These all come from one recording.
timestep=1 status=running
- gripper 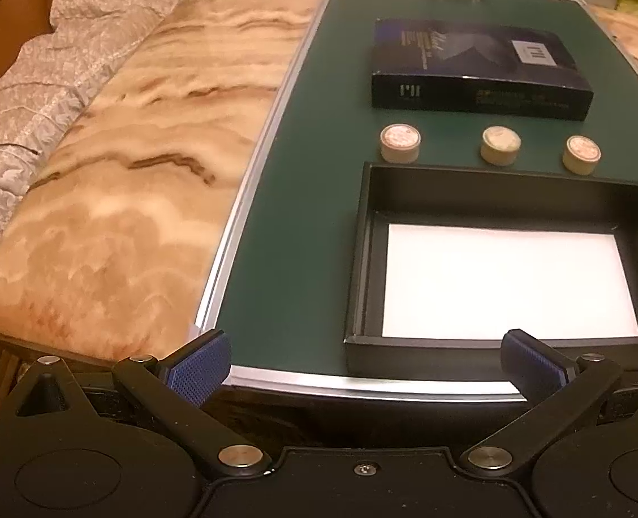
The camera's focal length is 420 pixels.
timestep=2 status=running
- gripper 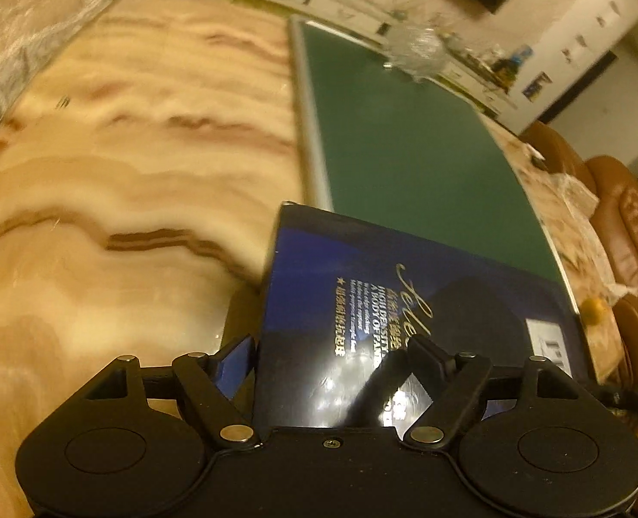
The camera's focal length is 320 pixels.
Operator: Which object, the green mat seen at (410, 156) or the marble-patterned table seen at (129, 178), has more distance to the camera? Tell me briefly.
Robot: The green mat is more distant.
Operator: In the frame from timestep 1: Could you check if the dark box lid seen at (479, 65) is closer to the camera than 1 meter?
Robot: Yes.
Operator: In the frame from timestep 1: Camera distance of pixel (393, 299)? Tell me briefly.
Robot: That's 0.325 meters.
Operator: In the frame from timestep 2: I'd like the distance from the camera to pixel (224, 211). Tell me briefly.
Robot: Close to 0.260 meters.
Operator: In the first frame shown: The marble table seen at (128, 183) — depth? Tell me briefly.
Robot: Depth: 0.463 meters.
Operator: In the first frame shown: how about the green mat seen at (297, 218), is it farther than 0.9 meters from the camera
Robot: No.
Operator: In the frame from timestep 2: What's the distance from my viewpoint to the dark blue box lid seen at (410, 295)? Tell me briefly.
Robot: It's 0.171 meters away.
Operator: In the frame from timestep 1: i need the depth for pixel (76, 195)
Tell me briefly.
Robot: 0.465 meters.
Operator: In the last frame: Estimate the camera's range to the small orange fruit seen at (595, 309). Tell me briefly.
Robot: About 0.477 meters from the camera.
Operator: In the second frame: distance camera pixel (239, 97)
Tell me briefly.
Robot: Looks like 0.346 meters.
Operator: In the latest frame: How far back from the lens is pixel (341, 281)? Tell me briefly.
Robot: Approximately 0.166 meters.
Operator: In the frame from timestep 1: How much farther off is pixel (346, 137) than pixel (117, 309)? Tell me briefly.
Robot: 0.081 meters, approximately.
